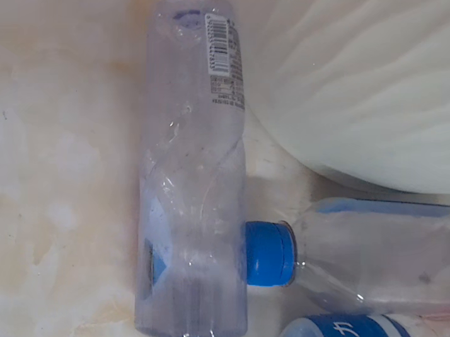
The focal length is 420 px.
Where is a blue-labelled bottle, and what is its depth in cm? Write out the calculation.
Pixel: (190, 293)
Opposite edges: (140, 202), (243, 202)
Apparent span = 243 - 140 = 103 px
Real span: about 5.1 cm
Depth = focal length * real span / apparent span = 420 * 5.1 / 103 = 20.8 cm
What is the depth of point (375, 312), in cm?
20.9
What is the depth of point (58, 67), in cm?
24.1
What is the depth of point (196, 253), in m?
0.19
